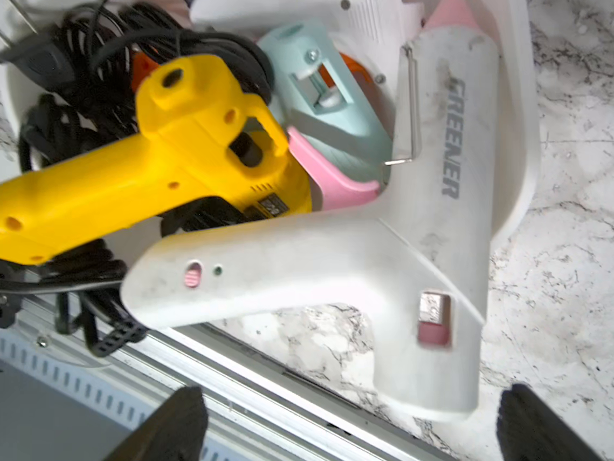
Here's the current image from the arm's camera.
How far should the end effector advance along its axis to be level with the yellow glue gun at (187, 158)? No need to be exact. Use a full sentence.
Along the gripper's pointing direction, the yellow glue gun at (187, 158) lies ahead of the fingertips by 0.06 meters.
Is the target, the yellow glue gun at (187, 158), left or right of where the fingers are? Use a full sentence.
With respect to the fingers, the yellow glue gun at (187, 158) is located on the left.
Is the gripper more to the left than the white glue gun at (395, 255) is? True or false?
True.
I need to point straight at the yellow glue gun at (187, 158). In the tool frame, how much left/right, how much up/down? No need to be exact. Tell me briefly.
You'd move 0.06 meters left and 0.04 meters up.
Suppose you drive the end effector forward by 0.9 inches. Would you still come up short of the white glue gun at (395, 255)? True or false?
True.
